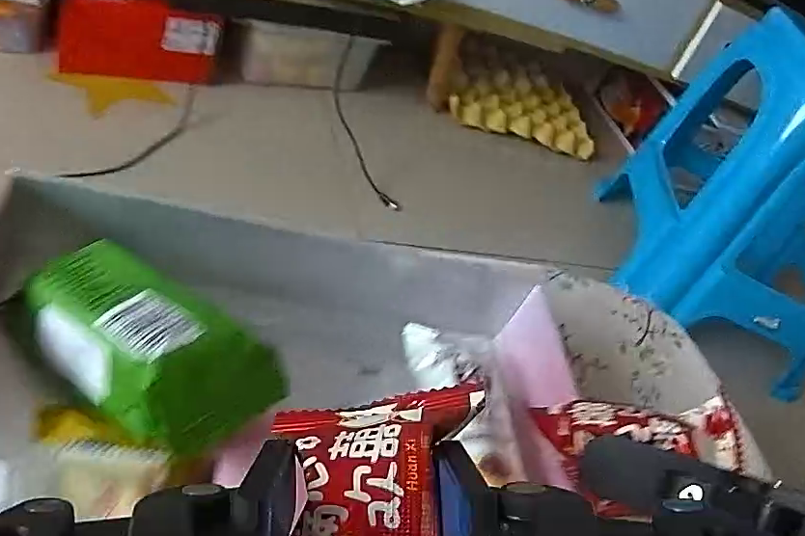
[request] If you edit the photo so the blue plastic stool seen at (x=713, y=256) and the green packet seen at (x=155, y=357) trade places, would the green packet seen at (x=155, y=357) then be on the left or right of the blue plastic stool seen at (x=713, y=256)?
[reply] right
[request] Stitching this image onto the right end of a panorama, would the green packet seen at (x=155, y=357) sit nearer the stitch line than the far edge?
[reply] yes
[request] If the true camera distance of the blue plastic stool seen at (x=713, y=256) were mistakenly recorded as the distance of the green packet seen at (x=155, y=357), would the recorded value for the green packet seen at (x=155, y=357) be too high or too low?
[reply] too high
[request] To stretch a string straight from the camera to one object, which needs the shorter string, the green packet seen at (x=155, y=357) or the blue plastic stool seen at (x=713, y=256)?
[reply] the green packet
